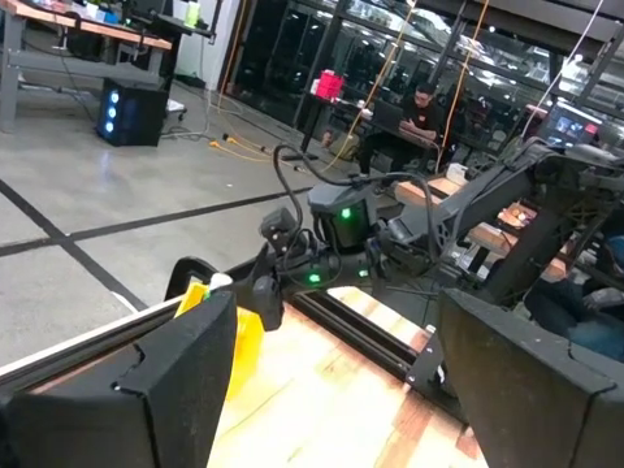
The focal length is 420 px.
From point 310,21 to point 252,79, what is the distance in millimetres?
1037

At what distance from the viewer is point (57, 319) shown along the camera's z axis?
5.306ft

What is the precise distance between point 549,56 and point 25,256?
4.53m

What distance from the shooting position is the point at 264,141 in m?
5.12

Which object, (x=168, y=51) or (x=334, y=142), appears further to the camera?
(x=334, y=142)

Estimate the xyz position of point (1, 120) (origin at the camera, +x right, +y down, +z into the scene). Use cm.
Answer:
(-221.9, -81.4, 295.4)

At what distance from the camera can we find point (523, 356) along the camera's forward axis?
0.238 feet

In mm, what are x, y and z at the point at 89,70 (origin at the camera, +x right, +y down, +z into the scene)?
(-1742, -1273, 3246)

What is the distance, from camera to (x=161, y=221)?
2586 mm

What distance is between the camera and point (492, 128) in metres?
4.30

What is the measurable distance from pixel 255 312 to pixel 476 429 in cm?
46.5

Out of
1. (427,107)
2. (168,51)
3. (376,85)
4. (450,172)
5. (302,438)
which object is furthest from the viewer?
(376,85)

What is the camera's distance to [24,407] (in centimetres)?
3.5

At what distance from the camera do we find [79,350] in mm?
479

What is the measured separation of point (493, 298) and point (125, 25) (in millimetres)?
3779

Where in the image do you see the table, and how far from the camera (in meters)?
[488, 238], 1.679 meters

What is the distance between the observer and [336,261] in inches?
19.90

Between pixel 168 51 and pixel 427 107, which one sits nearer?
pixel 168 51
